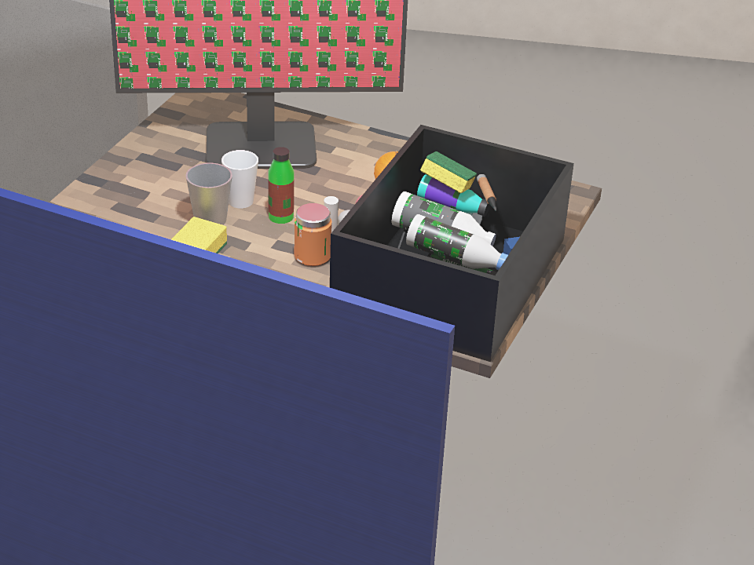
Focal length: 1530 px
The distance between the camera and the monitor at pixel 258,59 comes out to 10 ft.
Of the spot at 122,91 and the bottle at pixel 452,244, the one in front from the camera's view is the bottle at pixel 452,244.
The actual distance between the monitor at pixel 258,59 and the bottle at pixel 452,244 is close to 2 ft.
